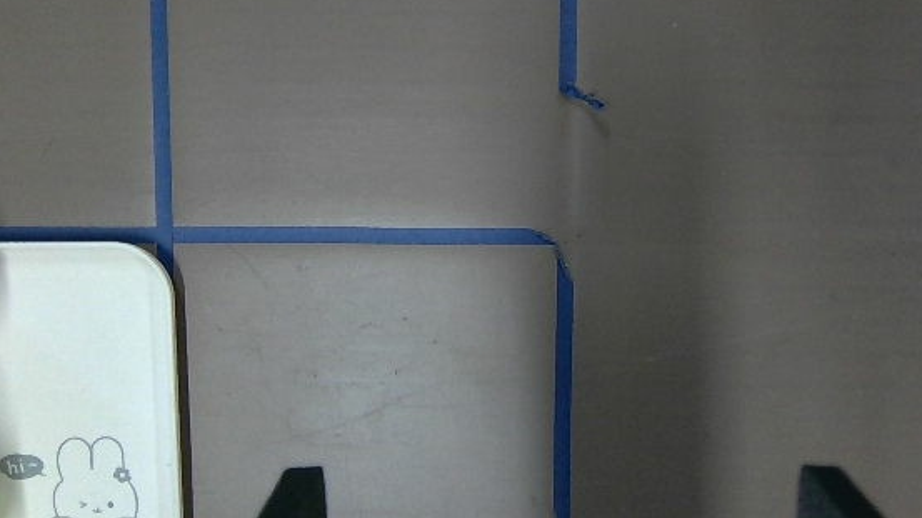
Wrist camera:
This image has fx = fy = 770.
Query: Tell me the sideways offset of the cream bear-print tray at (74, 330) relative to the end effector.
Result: Left 27.6 centimetres.
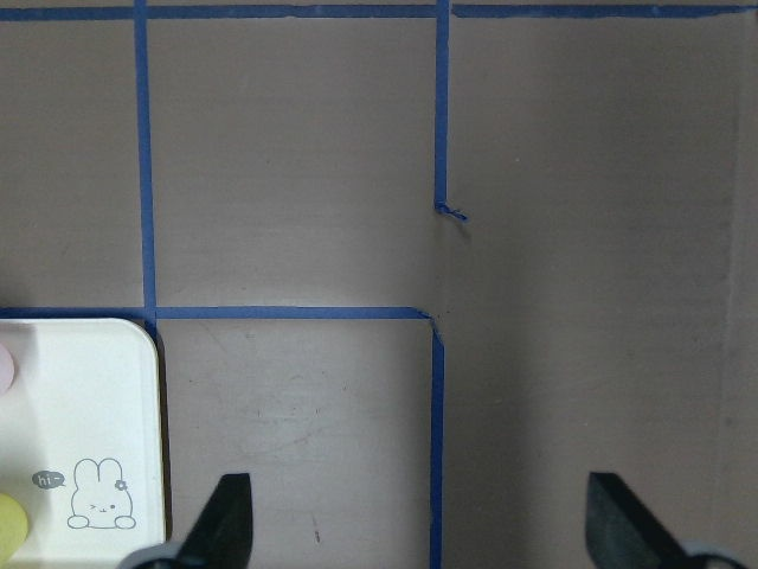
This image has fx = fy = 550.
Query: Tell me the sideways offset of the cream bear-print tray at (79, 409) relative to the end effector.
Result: Left 26.8 centimetres.
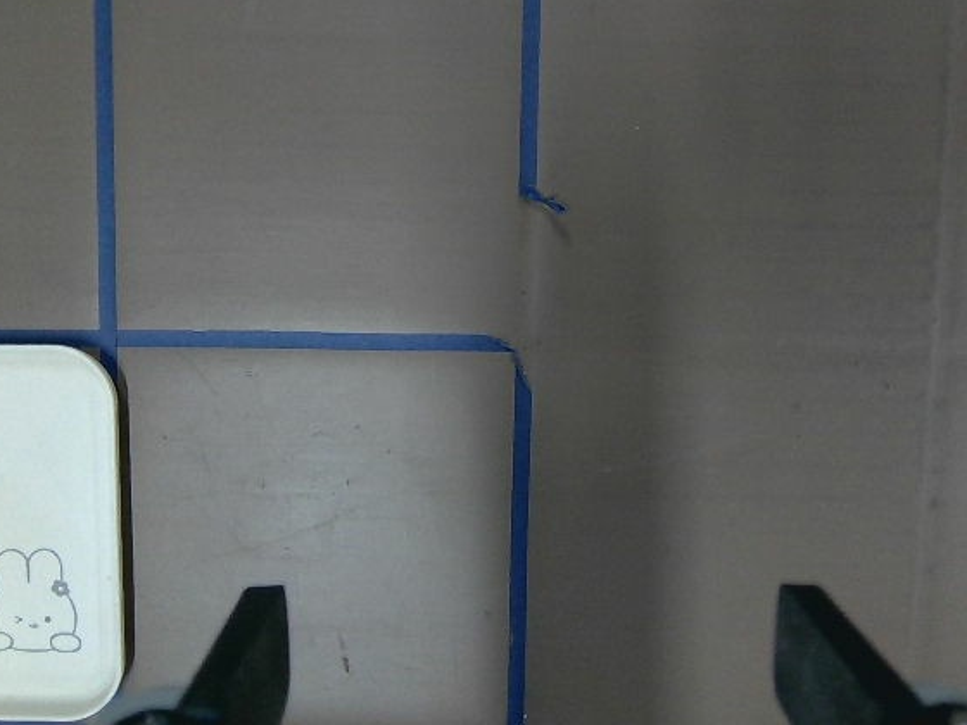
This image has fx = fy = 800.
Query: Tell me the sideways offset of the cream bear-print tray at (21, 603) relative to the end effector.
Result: Left 28.2 centimetres.
